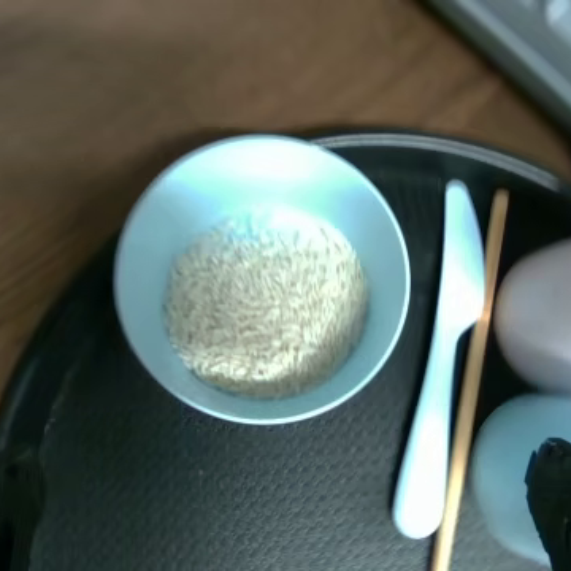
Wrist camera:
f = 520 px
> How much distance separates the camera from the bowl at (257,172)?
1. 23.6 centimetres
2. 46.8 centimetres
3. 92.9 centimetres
1. 23.6 centimetres
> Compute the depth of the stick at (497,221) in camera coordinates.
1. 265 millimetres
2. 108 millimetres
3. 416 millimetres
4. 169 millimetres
1. 265 millimetres
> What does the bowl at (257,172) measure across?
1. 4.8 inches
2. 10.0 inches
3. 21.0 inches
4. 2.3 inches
1. 4.8 inches
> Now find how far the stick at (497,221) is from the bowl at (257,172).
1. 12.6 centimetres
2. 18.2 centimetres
1. 12.6 centimetres
